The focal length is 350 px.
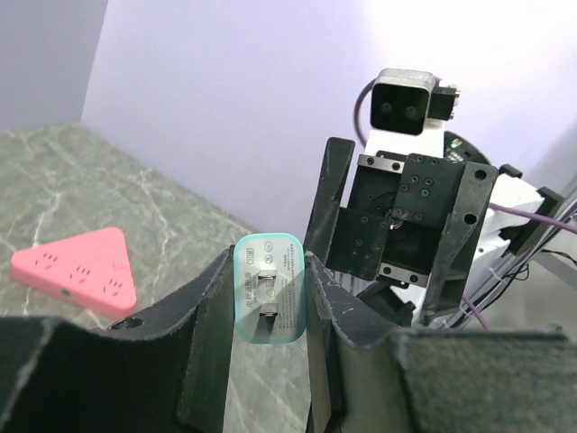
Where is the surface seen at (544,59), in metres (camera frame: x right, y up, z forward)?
(0.442, 0.273, 0.601)

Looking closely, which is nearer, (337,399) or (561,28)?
(337,399)

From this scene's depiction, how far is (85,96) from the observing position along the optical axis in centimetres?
82.0

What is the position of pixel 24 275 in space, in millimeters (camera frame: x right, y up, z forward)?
(-311, -67, 413)

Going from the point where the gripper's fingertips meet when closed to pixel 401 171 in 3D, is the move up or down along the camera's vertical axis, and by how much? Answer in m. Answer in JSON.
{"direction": "up", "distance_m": 0.053}

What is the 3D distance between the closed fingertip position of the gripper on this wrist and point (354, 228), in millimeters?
123

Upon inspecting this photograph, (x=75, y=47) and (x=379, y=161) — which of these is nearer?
(x=379, y=161)

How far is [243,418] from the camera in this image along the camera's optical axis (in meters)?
0.419

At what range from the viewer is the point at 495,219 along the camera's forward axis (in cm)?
47.2

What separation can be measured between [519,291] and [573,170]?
1.120 feet

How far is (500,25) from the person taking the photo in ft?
1.963

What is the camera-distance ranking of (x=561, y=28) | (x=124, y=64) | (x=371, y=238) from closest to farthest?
(x=371, y=238), (x=561, y=28), (x=124, y=64)

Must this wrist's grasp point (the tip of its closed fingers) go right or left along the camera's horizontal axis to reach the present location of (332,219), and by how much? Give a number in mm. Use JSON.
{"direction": "right", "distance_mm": 35}

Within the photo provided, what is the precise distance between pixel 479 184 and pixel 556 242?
0.646m

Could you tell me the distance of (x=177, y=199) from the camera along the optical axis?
757 millimetres

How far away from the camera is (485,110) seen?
0.652 metres

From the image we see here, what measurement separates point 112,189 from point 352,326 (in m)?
0.694

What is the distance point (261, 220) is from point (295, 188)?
11.3 centimetres

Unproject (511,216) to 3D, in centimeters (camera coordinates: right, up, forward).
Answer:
(31.2, 0.3, 48.6)

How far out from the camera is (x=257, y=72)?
2.356 ft

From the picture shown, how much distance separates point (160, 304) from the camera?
0.295ft

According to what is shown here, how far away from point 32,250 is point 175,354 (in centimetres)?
46.8

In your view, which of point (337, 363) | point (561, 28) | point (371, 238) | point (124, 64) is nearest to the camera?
point (337, 363)

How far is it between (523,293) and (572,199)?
29.6 centimetres

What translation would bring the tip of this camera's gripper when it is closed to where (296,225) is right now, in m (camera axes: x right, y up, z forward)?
(0.026, 0.001, 0.670)

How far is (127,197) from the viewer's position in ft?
2.217

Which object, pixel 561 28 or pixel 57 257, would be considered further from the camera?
pixel 561 28
